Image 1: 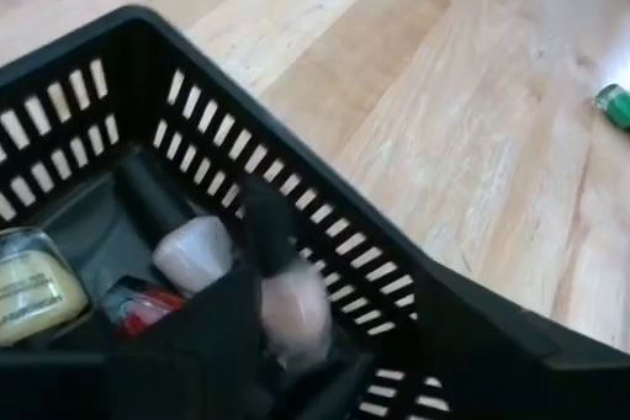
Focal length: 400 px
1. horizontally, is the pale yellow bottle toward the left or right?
Left.
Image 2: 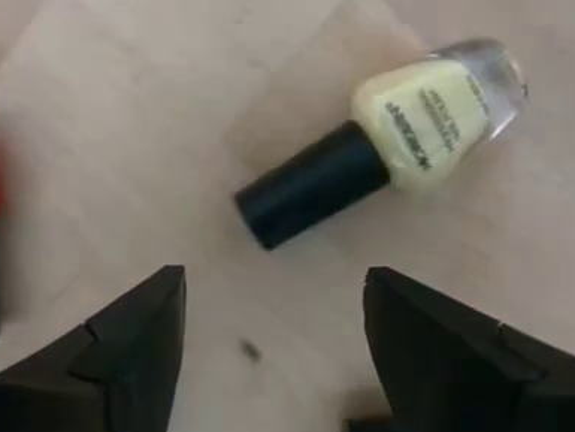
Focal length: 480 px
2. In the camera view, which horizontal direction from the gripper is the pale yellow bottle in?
Right.
